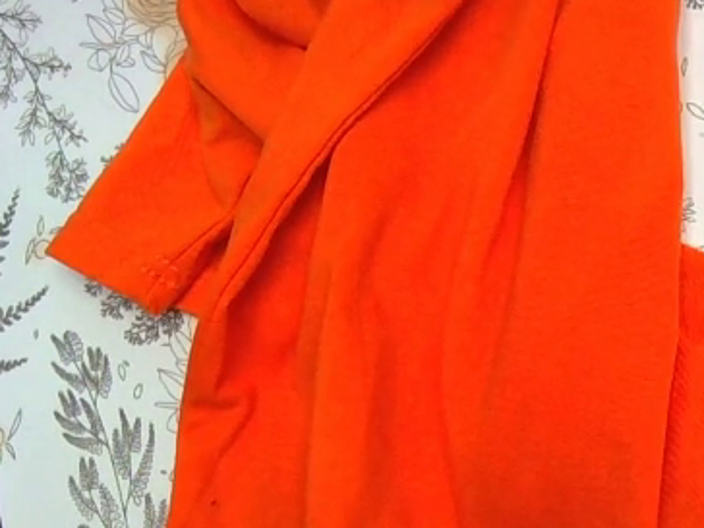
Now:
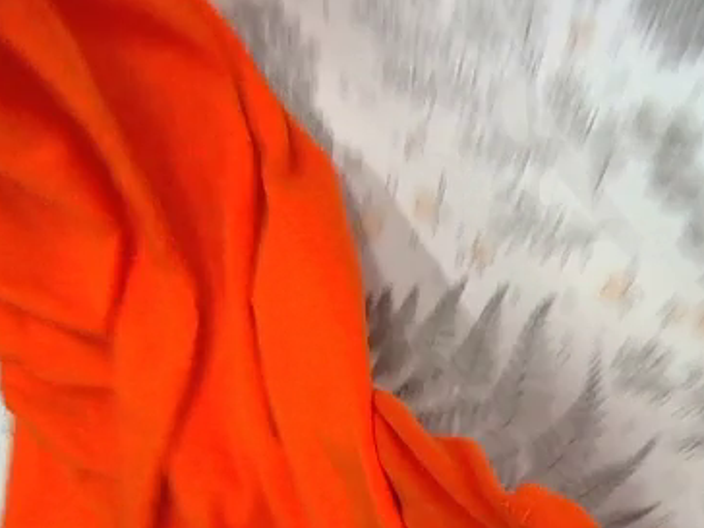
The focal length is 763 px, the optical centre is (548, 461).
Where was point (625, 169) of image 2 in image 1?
out of view
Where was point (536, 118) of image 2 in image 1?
out of view
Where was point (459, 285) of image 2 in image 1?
out of view
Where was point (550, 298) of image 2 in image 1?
out of view
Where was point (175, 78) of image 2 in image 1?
out of view
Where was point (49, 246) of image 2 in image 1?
out of view
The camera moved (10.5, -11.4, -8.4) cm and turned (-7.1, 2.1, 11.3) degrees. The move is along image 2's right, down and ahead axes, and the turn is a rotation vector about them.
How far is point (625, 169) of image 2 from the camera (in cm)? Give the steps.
Match in image 1: out of view, so can't triangulate
Depth by eye ≈ 31.4 cm
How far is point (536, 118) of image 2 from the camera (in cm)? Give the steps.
Match in image 1: out of view, so can't triangulate
Depth by eye ≈ 31.8 cm
